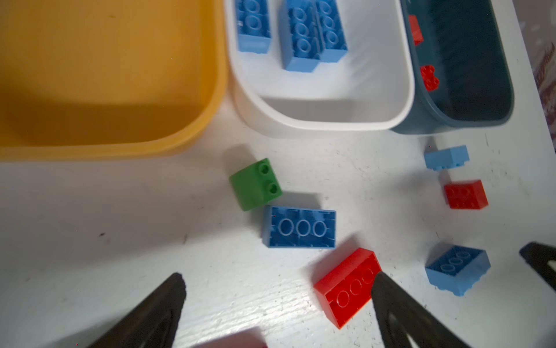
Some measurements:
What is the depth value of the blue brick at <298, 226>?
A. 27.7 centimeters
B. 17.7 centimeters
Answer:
B. 17.7 centimeters
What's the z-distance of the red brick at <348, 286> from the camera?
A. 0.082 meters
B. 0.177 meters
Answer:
B. 0.177 meters
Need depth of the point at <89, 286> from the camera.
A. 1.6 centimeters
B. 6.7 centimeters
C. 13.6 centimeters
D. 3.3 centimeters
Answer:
C. 13.6 centimeters
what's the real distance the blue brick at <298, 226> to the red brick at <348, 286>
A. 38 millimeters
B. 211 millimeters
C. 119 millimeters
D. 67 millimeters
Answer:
D. 67 millimeters
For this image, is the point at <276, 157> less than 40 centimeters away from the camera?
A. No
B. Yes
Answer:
B. Yes
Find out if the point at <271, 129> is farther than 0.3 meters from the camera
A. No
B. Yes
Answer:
A. No
